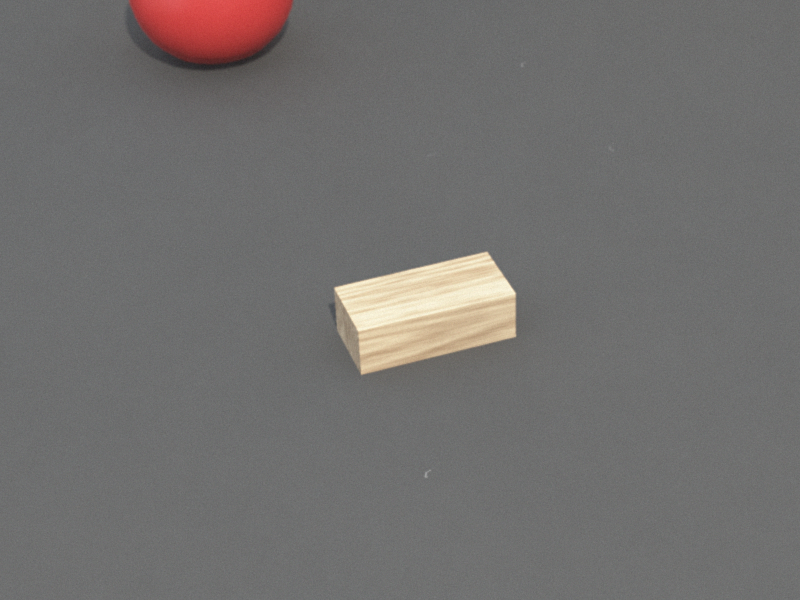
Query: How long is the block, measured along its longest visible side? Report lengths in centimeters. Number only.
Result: 5.5
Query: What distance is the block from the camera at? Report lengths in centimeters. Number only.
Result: 58.1
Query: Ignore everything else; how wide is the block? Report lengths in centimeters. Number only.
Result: 2.8
